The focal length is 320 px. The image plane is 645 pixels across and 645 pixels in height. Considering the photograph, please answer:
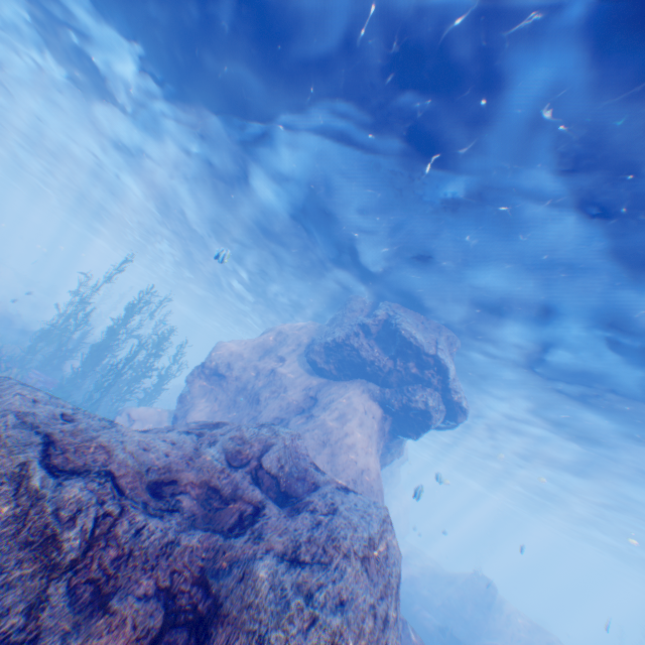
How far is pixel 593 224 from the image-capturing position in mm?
7145

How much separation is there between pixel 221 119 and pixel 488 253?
9.59 meters

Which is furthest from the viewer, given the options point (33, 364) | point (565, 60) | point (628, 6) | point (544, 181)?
point (33, 364)

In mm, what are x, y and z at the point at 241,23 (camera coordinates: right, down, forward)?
(-1897, -6985, 7539)

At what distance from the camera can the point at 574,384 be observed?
1291 cm

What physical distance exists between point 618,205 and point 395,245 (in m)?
6.00

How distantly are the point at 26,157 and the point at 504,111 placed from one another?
3890 centimetres

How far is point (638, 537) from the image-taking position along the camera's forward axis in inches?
1087

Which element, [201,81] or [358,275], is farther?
[358,275]

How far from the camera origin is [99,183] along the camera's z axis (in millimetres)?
23906

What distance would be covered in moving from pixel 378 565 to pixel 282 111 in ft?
35.2

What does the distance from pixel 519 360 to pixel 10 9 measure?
77.6 ft

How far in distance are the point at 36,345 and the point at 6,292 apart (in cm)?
2840

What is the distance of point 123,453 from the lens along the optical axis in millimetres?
4715

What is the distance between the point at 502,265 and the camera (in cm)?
959

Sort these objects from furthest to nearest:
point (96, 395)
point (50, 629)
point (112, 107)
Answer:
1. point (96, 395)
2. point (112, 107)
3. point (50, 629)

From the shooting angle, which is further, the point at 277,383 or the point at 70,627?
the point at 277,383

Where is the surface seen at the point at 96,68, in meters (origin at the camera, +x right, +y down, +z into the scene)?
(-8.42, -9.47, 12.00)

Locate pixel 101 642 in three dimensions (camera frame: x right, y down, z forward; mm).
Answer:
(-2075, 3002, 3025)

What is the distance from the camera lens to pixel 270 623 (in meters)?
3.57

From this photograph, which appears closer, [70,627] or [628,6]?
[70,627]

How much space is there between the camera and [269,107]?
9203 millimetres

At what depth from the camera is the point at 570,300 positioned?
9.34 m
